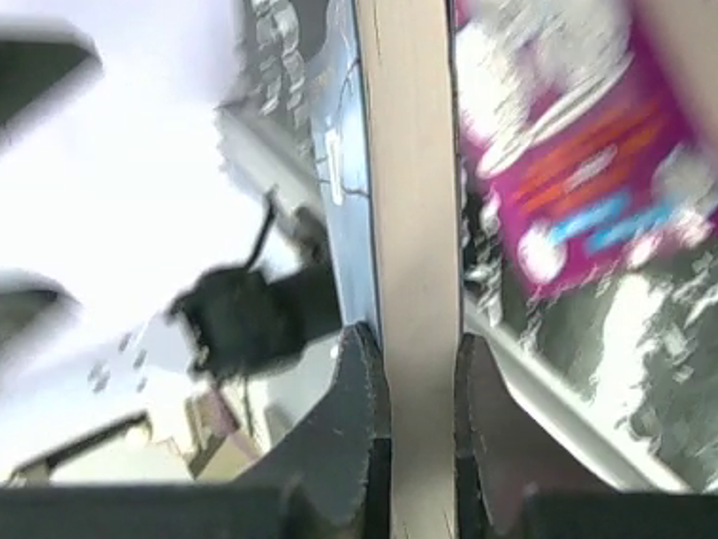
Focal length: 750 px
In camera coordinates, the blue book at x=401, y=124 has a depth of 12.5 cm.
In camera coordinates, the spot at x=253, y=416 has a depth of 115.5 cm.
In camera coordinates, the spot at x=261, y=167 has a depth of 76.9 cm.
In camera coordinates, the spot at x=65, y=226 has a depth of 82.2 cm.
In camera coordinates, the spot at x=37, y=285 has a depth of 18.4 cm.
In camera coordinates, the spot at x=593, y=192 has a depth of 26.3 cm.
